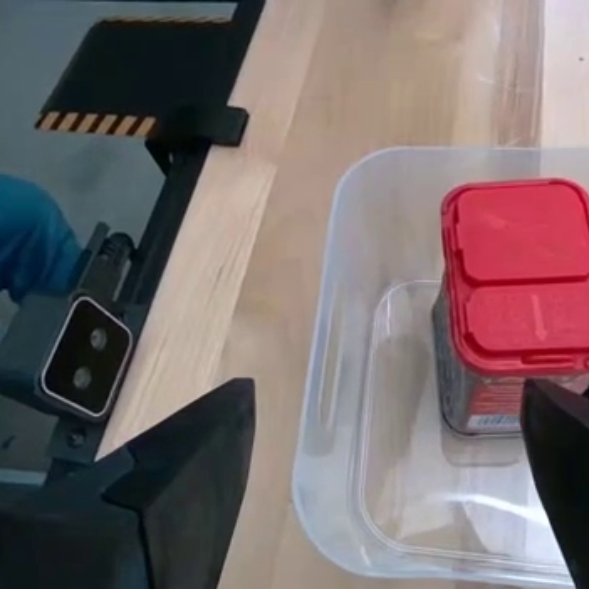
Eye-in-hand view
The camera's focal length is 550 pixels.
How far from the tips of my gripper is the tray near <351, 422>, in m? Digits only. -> 0.130
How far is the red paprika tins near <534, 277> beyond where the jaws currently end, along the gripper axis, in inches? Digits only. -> 2.2
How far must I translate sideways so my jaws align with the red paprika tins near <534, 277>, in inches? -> right by 1.8
